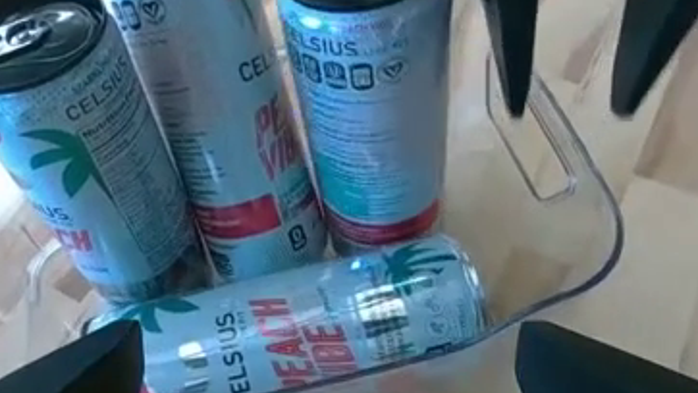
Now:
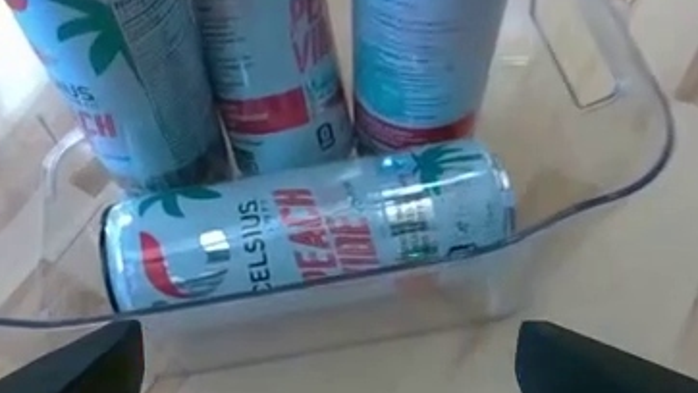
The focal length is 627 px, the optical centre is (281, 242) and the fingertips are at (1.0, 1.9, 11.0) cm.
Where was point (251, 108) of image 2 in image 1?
[224, 215]
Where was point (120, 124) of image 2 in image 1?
[95, 238]
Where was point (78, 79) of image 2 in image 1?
[52, 201]
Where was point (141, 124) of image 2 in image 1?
[116, 237]
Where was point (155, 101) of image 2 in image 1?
[128, 216]
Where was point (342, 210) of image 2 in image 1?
[316, 317]
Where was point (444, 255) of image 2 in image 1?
[421, 354]
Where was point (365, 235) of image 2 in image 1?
[341, 343]
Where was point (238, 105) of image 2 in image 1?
[211, 212]
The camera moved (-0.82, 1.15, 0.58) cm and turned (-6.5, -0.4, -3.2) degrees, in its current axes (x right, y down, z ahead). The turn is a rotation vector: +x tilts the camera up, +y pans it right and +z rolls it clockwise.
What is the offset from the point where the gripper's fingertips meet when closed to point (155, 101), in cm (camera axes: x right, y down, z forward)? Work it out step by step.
Same point in image 1: (128, 216)
Lens distortion: small
Corrected for the turn = (128, 216) rotated by (6.5, 0.4, 3.2) degrees = (135, 136)
Disparity in y = 136 - 101 = 35 px
Pixels from centre = 136 - 242 = -106 px
Depth = (focal length * move down - pixels from centre * move ahead) / disparity = (627 * 1.15 - (-106) * 0.58) / 35 = (721.05 - (-61.48)) / 35 = 782.53 / 35 = 22.4 cm
Right of the camera = (x - centre x) * depth / focal length = (155 - 281) * 22.4 / 627 = -4.5 cm
Down from the camera = (y - centre y) * depth / focal length = (101 - 242) * 22.4 / 627 = -5.0 cm
From the fingertips = (right, down, depth) - fingertips = (-4.5, -5.0, 22.4) - (1.0, 1.9, 11.0) = (-5.5, -6.9, 11.4) cm
Between the fingers? no
